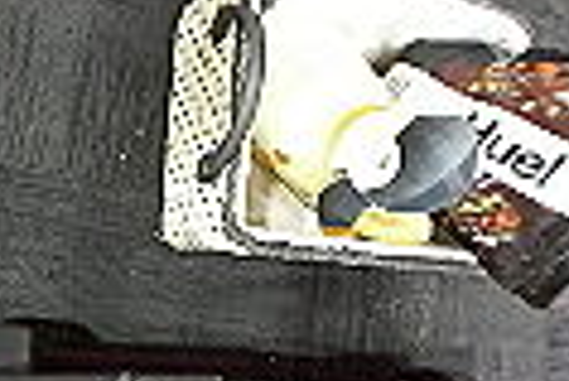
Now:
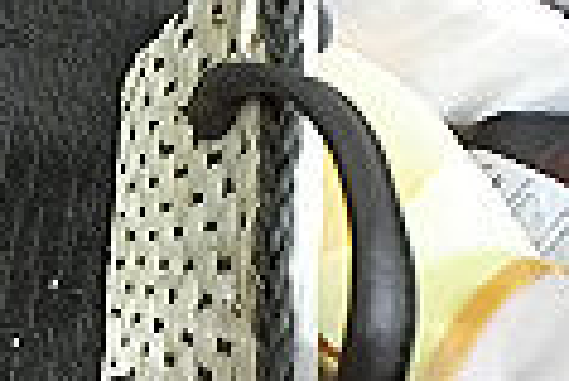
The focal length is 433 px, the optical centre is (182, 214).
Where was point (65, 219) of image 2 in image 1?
[146, 97]
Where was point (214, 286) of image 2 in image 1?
[217, 101]
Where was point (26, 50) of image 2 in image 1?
[125, 6]
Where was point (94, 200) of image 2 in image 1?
[159, 89]
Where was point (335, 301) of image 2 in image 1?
[278, 122]
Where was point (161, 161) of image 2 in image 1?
[197, 58]
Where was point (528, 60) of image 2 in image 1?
[404, 4]
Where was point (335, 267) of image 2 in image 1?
[278, 106]
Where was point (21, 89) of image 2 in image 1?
[123, 26]
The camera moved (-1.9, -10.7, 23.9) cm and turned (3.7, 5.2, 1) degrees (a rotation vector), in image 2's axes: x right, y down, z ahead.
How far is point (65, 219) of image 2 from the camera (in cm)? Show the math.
In image 1: (146, 97)
Lens distortion: small
With the camera's turn undone = (146, 97) rotated by (-3.7, -5.2, -1) degrees = (105, 126)
Disparity in y = 126 - 219 = -93 px
Pixels from centre = 126 - 214 = -88 px
Depth = (focal length * move down - pixels from centre * move ahead) / disparity = (433 * (-10.7) - (-88) * 23.9) / (-93) = (-4633.1 - (-2103.2)) / (-93) = -2529.9 / (-93) = 27.2 cm
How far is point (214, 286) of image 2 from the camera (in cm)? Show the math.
In image 1: (217, 101)
Lens distortion: small
With the camera's turn undone = (217, 101) rotated by (-3.7, -5.2, -1) degrees = (176, 130)
Disparity in y = 130 - 286 = -156 px
Pixels from centre = 130 - 214 = -84 px
Depth = (focal length * move down - pixels from centre * move ahead) / disparity = (433 * (-10.7) - (-84) * 23.9) / (-156) = (-4633.1 - (-2007.6)) / (-156) = -2625.5 / (-156) = 16.8 cm
